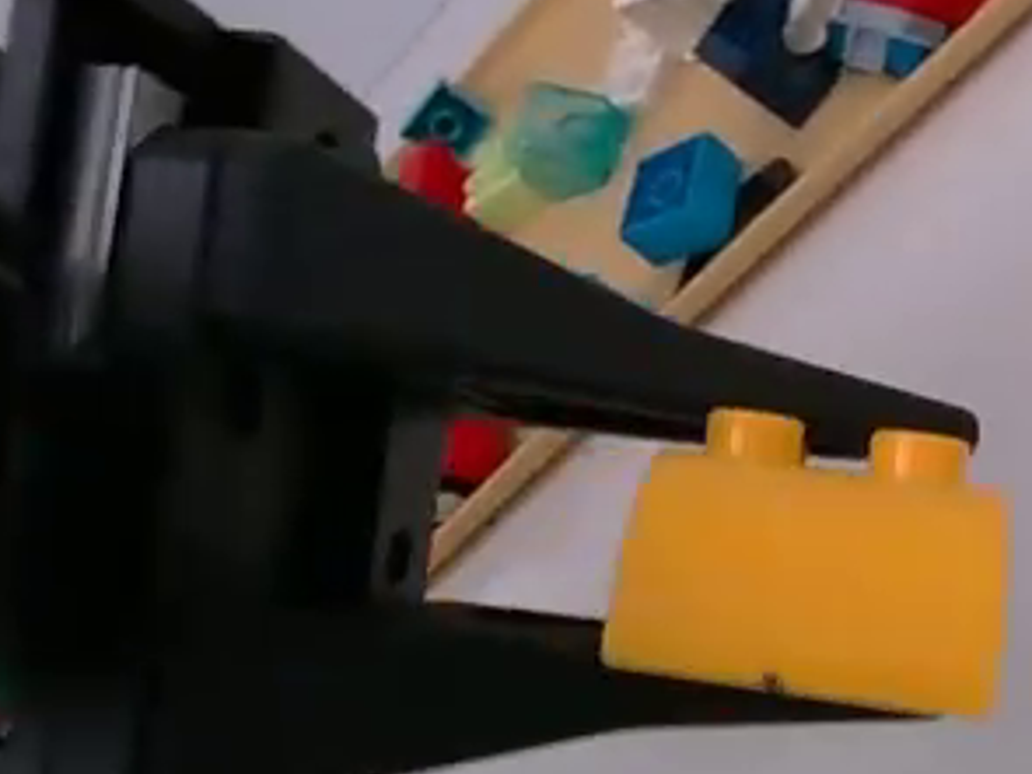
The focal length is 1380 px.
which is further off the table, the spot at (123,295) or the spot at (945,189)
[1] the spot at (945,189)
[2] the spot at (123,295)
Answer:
2
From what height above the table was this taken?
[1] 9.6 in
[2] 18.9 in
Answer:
1
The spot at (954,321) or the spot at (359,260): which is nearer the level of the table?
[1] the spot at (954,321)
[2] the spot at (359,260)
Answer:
1
